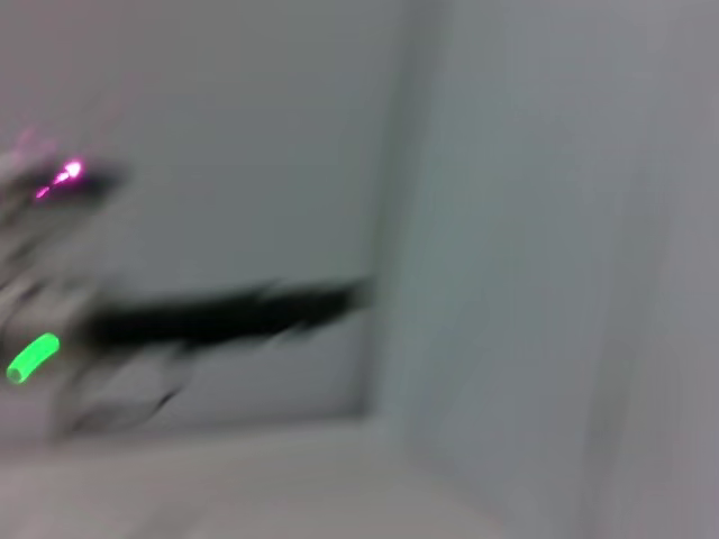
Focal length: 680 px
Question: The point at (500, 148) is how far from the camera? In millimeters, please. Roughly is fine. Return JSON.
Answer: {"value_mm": 727}

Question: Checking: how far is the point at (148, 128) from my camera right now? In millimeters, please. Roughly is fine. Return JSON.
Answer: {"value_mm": 695}

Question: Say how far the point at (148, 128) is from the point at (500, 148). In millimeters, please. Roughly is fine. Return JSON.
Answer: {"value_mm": 365}

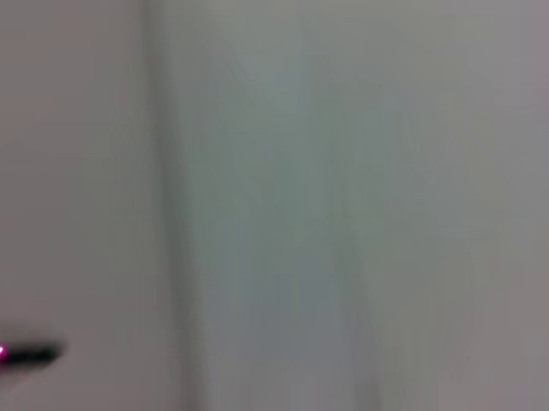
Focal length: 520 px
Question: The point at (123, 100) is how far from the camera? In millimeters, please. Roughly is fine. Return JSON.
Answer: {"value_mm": 678}

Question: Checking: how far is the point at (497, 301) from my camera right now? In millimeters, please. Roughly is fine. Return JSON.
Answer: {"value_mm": 525}

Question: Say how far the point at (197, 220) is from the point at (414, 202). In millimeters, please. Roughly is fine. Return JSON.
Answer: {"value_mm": 292}

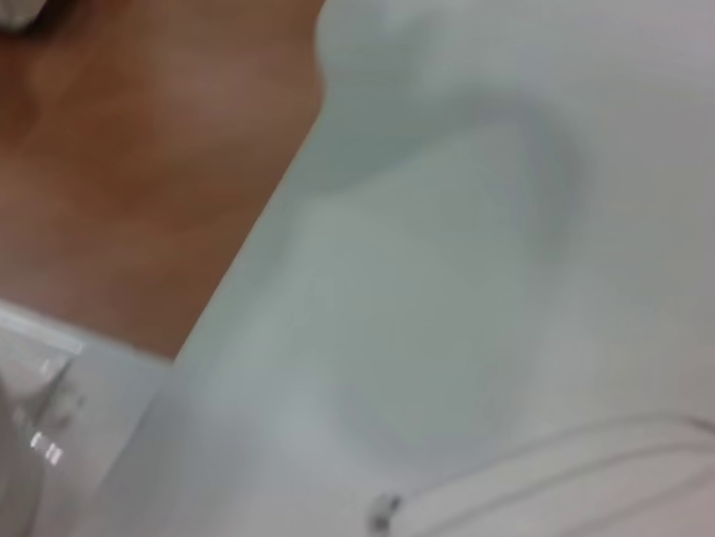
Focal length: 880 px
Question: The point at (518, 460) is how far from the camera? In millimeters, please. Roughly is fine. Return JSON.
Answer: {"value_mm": 322}

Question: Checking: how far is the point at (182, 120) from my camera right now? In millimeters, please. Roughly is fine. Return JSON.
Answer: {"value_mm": 1309}

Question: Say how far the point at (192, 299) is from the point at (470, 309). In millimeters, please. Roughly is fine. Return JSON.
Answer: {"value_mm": 863}

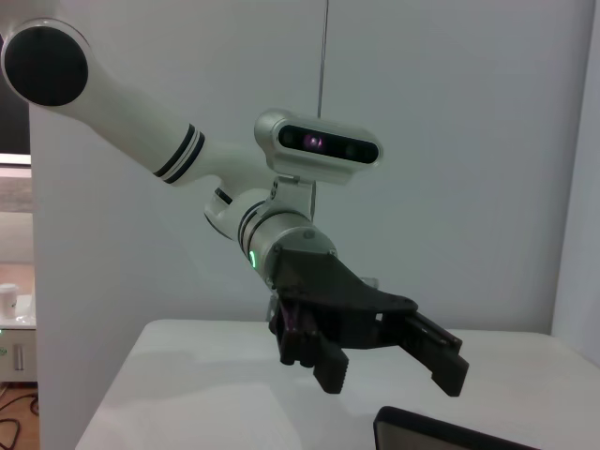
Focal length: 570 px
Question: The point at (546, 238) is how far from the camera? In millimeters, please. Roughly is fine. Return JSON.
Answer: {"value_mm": 805}

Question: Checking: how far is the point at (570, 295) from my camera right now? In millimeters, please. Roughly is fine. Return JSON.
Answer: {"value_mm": 779}

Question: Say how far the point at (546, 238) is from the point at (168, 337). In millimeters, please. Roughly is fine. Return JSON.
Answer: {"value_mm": 533}

